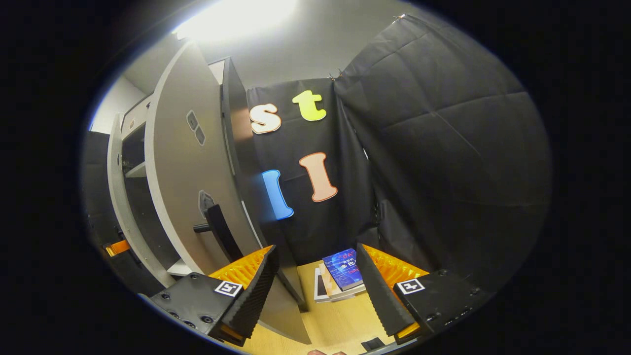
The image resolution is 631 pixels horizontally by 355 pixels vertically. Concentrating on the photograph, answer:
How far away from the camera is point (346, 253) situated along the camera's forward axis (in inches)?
27.08

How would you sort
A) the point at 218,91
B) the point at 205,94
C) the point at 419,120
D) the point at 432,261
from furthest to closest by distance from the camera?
the point at 432,261
the point at 419,120
the point at 218,91
the point at 205,94

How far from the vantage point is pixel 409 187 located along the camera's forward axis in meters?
0.642

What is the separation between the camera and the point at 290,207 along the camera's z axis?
90.5cm

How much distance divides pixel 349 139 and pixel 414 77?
2.089ft

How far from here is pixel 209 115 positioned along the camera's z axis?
226 millimetres

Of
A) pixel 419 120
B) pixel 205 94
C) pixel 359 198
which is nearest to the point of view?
pixel 205 94

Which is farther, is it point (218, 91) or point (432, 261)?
point (432, 261)

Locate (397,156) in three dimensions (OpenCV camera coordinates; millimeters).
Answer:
(375, -128, 655)

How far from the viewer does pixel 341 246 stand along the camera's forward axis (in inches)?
38.90

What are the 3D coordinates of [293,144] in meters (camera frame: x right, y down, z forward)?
(-0.141, -0.250, 0.930)

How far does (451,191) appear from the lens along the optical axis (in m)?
0.399

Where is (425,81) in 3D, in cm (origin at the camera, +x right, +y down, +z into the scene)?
(38.2, -39.6, 34.6)

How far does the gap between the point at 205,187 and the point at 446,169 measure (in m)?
0.634

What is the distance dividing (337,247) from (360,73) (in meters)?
1.256

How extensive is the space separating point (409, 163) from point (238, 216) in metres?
0.653

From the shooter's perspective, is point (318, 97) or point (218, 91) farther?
point (318, 97)

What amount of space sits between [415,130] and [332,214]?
718mm

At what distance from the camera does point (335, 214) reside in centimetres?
97.7

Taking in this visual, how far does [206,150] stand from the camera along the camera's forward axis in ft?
0.671

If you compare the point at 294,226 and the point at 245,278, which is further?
the point at 294,226

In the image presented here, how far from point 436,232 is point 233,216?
2.477 ft

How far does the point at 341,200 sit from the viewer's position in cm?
99.0
